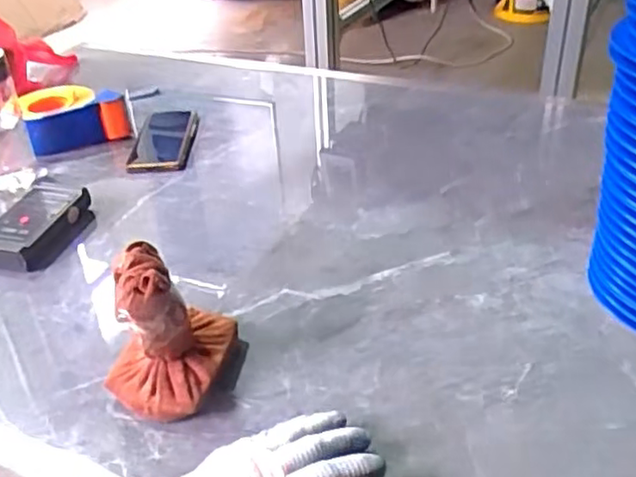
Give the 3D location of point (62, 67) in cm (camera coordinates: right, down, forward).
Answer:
(-44.0, -29.4, 113.2)

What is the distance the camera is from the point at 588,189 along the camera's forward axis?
774 mm

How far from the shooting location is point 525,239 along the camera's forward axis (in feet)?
2.31

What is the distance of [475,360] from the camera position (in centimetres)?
58.0

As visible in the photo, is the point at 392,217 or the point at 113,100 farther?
the point at 113,100

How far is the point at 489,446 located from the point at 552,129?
1.749 ft

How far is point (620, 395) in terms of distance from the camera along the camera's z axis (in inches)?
21.41

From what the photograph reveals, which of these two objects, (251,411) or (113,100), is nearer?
(251,411)

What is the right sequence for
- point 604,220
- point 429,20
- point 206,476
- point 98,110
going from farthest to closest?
1. point 429,20
2. point 98,110
3. point 604,220
4. point 206,476

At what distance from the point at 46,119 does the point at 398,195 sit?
48.6 cm

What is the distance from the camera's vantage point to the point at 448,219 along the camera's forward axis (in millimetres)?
742

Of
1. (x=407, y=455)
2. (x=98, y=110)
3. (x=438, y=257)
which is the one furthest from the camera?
(x=98, y=110)

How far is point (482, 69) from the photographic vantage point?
2.05m

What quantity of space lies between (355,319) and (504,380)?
141 mm

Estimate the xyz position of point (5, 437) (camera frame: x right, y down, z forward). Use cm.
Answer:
(-24.9, 15.8, 53.7)

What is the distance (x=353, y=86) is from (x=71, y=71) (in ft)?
1.63

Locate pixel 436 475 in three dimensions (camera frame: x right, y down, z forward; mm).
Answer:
(85, 169, 495)

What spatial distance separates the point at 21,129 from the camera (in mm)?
830

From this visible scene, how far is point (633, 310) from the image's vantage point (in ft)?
1.98

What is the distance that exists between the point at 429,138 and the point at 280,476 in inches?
22.53

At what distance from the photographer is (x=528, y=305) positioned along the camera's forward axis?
632 millimetres

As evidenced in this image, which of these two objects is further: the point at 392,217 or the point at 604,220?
the point at 392,217

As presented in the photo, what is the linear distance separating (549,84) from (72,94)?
803 millimetres
